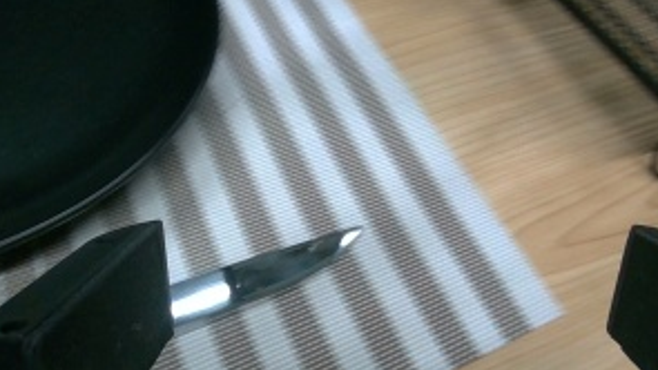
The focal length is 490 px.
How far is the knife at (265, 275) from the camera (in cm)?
17.1
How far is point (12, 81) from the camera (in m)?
0.19
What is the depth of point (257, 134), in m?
0.20
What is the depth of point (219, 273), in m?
0.17
